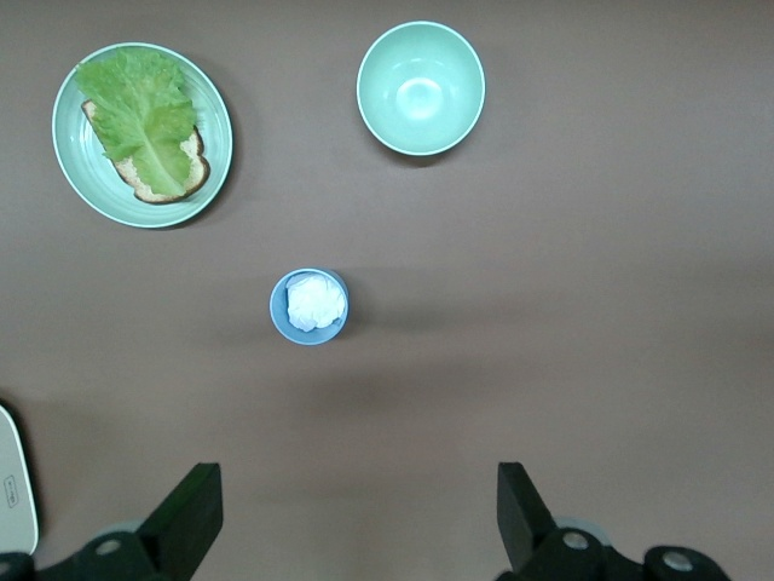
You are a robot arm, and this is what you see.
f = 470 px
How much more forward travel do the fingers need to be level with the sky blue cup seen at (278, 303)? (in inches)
14.3in forward.
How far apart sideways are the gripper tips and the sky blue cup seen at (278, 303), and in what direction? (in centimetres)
Roughly 11.5cm to the left.
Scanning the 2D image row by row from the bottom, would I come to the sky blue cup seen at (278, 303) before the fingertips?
No.
